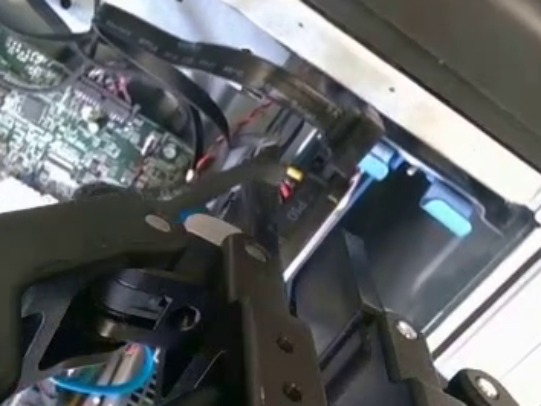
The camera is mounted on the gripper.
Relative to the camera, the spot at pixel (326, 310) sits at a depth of 13.6cm.
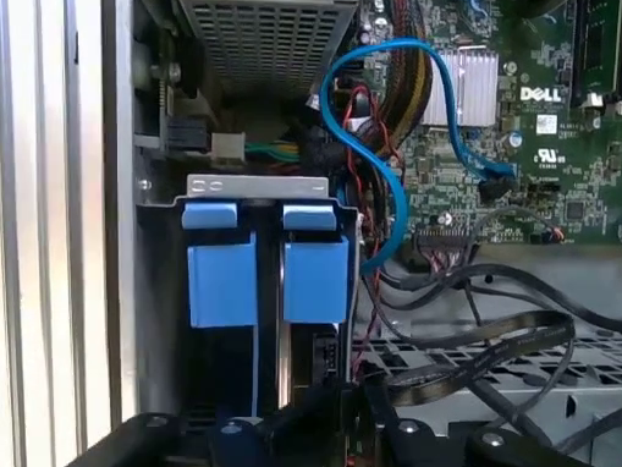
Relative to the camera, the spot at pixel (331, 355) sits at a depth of 16.2cm.
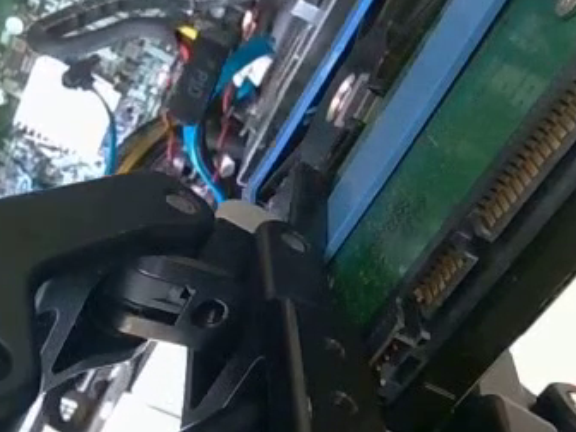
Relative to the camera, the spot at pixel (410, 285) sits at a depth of 10.6cm.
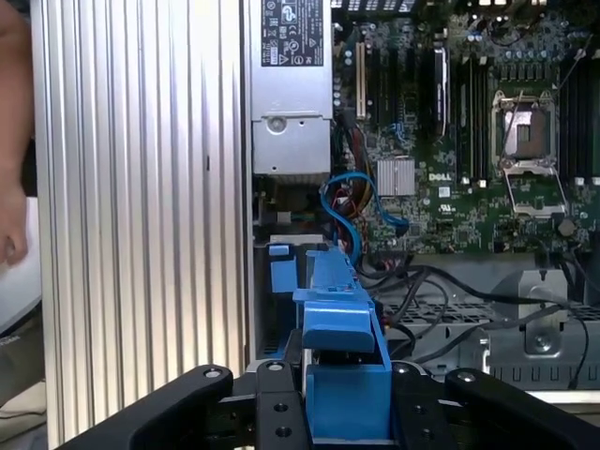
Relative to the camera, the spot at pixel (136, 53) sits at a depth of 45.9cm.
